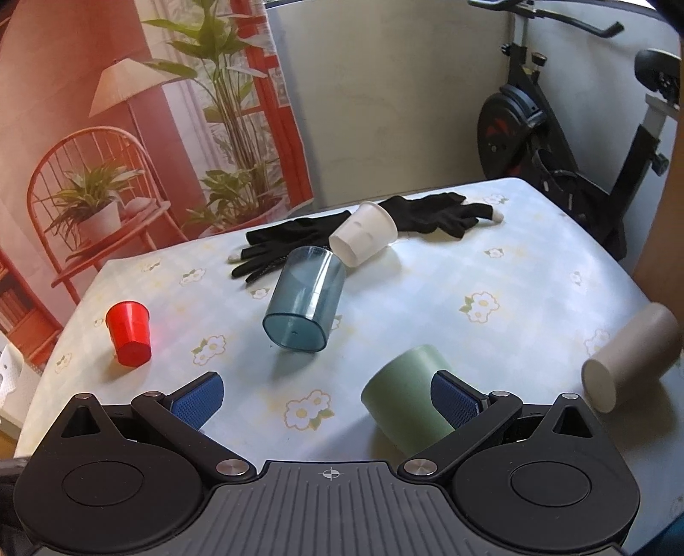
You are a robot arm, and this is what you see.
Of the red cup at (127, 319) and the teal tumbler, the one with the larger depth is the red cup.
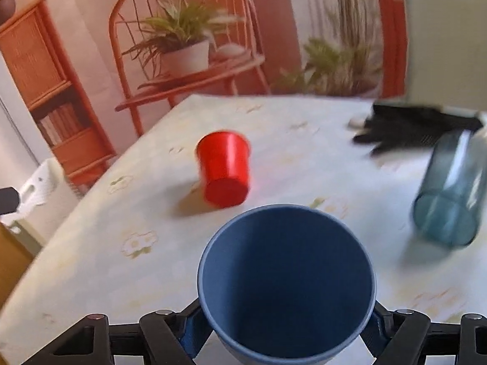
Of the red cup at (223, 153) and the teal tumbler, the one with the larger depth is the red cup.
